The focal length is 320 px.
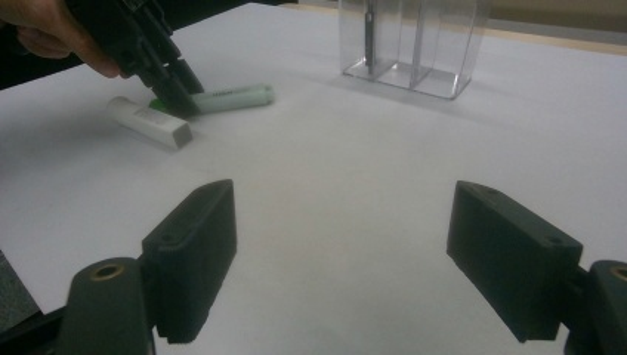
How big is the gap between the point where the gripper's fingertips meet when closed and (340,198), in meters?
0.107

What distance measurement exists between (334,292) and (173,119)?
19.9cm

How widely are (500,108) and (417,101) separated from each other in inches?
2.82

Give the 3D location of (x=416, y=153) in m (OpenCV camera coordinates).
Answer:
(0.080, -0.019, 0.248)

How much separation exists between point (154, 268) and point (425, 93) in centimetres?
30.3

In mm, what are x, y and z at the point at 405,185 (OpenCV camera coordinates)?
(64, 6, 222)

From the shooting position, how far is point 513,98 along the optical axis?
0.972ft

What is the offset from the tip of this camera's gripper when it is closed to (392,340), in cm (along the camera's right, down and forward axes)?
(2.8, 6.9, 3.6)

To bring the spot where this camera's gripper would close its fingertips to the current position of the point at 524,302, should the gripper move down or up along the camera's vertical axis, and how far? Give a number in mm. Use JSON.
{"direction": "down", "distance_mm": 22}

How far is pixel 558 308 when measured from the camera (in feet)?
0.226

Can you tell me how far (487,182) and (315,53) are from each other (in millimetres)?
274

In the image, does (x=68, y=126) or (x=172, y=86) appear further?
(x=68, y=126)

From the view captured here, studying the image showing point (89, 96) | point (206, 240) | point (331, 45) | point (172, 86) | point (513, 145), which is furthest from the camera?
point (331, 45)

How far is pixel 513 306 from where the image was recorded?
0.246 feet

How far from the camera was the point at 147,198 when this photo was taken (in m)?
0.231

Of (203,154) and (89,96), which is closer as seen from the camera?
(203,154)

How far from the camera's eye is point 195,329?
0.232 feet

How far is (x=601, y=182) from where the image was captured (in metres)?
0.211

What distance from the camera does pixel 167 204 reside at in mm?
225

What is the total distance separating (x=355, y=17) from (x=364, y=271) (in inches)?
9.58

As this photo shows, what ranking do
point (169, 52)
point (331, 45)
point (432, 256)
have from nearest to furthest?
1. point (432, 256)
2. point (169, 52)
3. point (331, 45)

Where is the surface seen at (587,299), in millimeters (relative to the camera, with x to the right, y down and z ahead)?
(53, 23, 61)

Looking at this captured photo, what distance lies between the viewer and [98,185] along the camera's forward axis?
246 millimetres

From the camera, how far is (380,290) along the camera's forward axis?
0.167 meters

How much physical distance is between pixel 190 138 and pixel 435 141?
8.11 inches

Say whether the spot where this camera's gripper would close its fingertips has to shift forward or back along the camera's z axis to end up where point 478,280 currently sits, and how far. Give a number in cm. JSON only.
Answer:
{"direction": "back", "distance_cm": 2.4}

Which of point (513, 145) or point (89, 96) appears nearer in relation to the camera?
point (513, 145)
